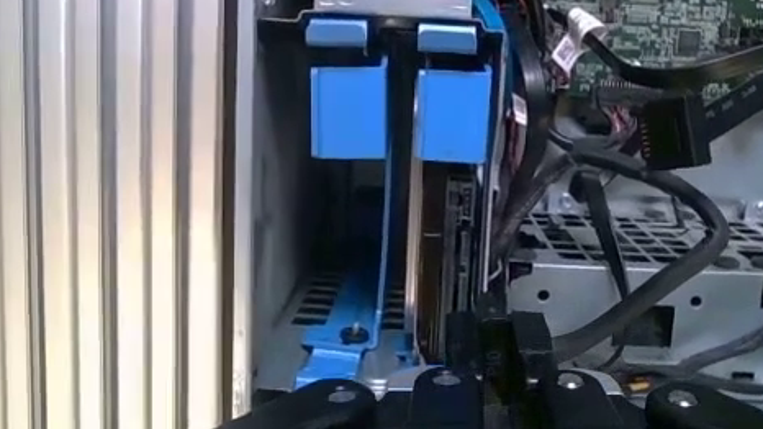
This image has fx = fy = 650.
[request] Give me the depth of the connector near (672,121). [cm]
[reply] Estimated at 12 centimetres.
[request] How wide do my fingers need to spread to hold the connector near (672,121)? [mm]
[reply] Approximately 13 millimetres.
